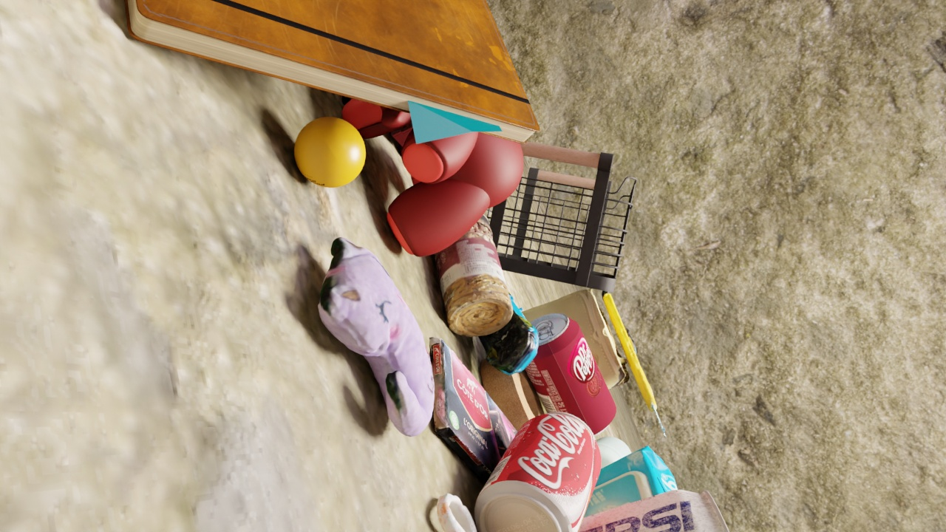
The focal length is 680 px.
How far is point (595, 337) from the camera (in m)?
0.689
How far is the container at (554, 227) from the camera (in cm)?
77.0
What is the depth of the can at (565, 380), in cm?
64.4
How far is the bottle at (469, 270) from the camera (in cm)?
58.8
